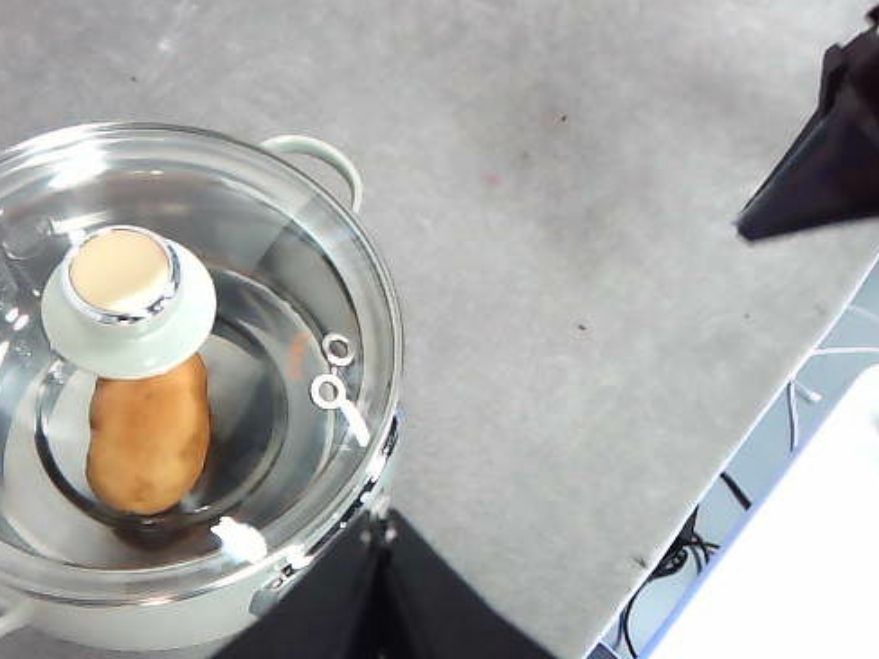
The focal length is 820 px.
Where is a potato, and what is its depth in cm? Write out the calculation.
Pixel: (146, 424)
Opposite edges: (90, 434), (209, 434)
Span in the image = 209 − 90 = 119 px
Physical span ≈ 5.6 cm
Depth = focal length × physical span / span in the image = 820 × 5.6 / 119 = 38.6 cm
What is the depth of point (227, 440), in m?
0.486
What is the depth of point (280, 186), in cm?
42.0
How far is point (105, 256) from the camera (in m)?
0.331
